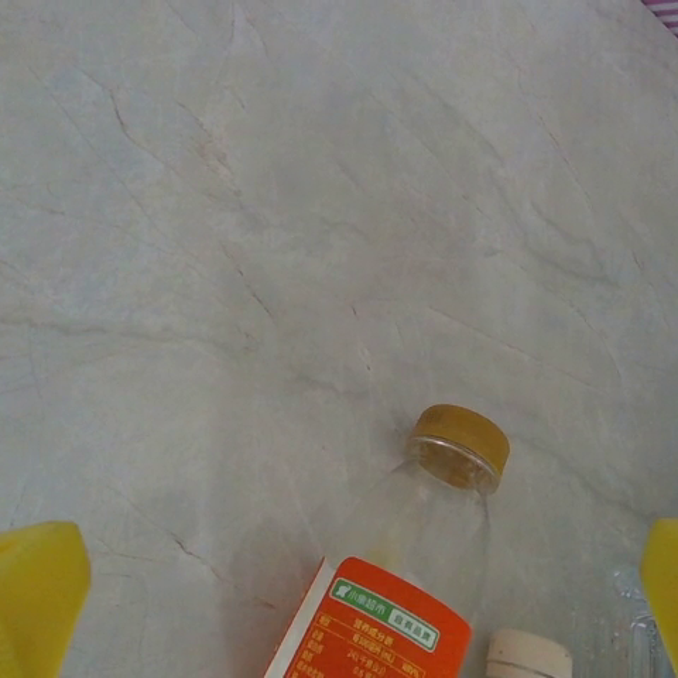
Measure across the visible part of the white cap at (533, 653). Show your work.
Actual span ≈ 3.2 cm
Opposite edges: (488, 653), (568, 653)
Apparent span = 568 - 488 = 80 px
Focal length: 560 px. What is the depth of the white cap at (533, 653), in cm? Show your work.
Depth = focal length * actual span / apparent span = 560 * 3.2 / 80 = 22.4 cm
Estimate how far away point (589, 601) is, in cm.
25.7
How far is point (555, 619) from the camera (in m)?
0.25
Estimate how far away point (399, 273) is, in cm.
27.4
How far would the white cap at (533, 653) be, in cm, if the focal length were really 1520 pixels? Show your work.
Depth = focal length * actual span / apparent span = 1520 * 3.2 / 80 = 60.8 cm
